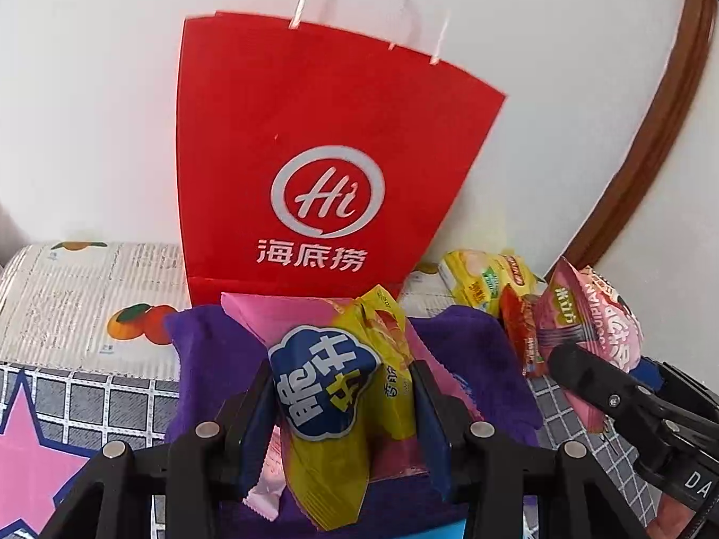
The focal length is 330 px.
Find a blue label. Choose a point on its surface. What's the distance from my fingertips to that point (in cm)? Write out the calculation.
Where the fingertips would meet: at (343, 369), depth ~ 13.1 cm
Blue label: at (321, 366), depth ~ 9.7 cm
Forward = object depth - fingertip depth = 9.7 - 13.1 = -3.4 cm
Right of the fingertips ~ -0.7 cm
Down from the fingertips ~ -1.0 cm
Total distance = sqrt(forward**2 + right**2 + down**2) = sqrt((-3.4)**2 + (-0.7)**2 + (-1.0)**2) = 3.6 cm
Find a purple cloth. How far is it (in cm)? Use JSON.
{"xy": [221, 357], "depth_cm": 26.5}
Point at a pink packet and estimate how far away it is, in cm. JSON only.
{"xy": [580, 309], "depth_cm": 10.8}
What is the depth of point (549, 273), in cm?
63.2
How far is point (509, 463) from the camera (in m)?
0.062
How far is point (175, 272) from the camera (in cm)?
34.2
